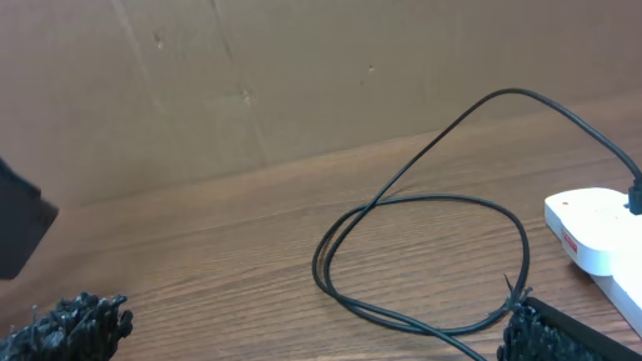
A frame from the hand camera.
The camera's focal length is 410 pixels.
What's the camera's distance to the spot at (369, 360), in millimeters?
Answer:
296 millimeters
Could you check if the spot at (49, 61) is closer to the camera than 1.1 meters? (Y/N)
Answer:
Y
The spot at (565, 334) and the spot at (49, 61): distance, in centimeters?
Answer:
73.5 centimeters
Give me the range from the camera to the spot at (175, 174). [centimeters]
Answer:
68.5 centimeters
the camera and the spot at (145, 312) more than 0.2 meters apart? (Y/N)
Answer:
Y
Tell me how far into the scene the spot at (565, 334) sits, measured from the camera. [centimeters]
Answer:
7.6 centimeters
